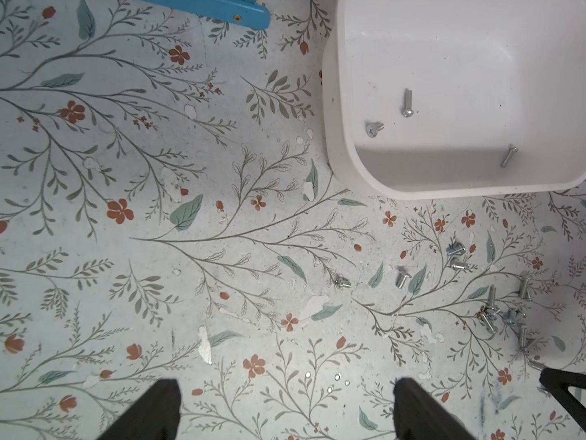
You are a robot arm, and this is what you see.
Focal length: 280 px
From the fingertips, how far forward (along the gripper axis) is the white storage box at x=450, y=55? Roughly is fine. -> Roughly 0.26 m ahead of the tips.
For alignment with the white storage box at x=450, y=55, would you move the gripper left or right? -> I'd say right.
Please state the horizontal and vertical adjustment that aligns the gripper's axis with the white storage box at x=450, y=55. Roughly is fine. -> The gripper should go 0.16 m right and 0.11 m up.
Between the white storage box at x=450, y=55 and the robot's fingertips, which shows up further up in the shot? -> The white storage box at x=450, y=55 is further up in the shot.
